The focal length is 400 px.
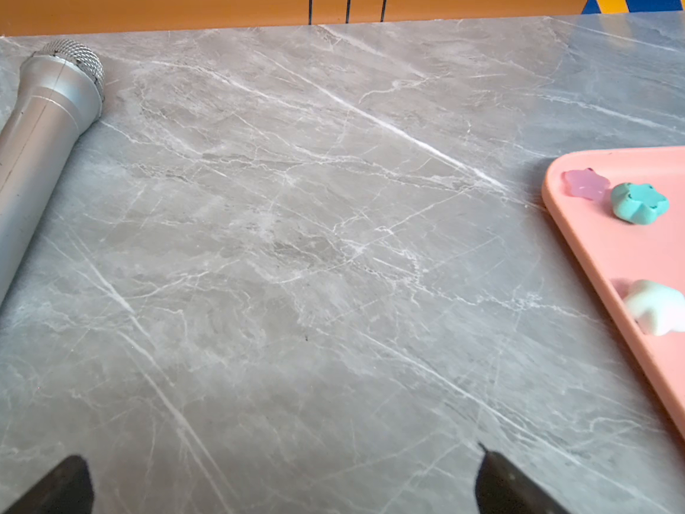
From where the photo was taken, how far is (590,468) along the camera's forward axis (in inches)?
6.30

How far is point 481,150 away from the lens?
26.8 centimetres

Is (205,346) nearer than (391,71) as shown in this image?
Yes

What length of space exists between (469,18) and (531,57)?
0.362 ft

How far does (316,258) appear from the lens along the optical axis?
0.204 meters

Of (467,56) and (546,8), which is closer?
(467,56)

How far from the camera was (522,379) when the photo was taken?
0.582ft

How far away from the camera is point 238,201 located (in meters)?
0.222

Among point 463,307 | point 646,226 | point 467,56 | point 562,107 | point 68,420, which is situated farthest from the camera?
point 467,56

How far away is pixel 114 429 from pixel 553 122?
1.019 feet

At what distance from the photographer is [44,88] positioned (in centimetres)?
20.8

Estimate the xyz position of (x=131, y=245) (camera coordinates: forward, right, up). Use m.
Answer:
(0.197, -0.112, 0.006)

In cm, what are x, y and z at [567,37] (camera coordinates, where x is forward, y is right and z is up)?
(37.5, 19.1, 17.9)

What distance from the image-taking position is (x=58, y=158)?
0.204m

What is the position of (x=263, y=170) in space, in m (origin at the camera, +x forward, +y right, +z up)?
(0.240, -0.050, 0.050)

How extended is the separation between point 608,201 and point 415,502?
0.187 meters

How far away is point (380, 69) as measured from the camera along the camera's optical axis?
322mm

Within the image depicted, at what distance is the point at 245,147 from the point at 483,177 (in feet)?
0.484

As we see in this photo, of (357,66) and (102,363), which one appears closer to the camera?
(102,363)

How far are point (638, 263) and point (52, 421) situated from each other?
270mm

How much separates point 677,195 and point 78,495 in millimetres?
305

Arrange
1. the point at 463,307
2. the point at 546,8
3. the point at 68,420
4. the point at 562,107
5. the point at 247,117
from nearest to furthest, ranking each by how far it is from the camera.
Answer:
the point at 68,420 < the point at 463,307 < the point at 247,117 < the point at 562,107 < the point at 546,8

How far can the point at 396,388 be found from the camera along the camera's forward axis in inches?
6.66
